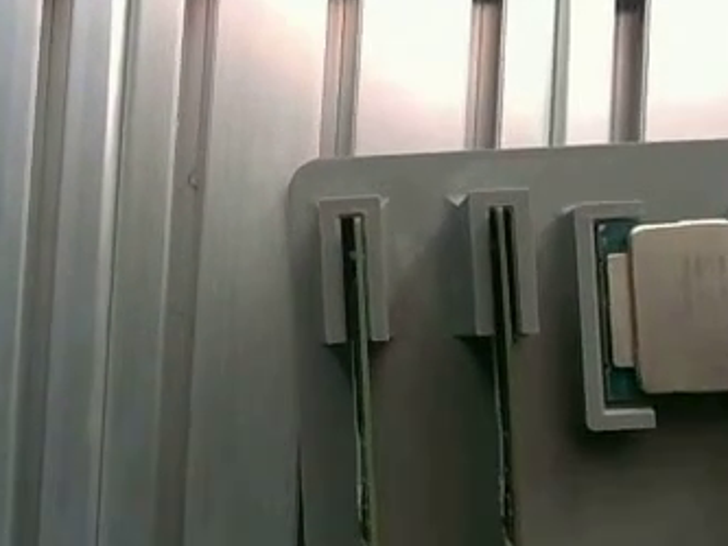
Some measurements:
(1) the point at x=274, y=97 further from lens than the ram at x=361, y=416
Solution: yes
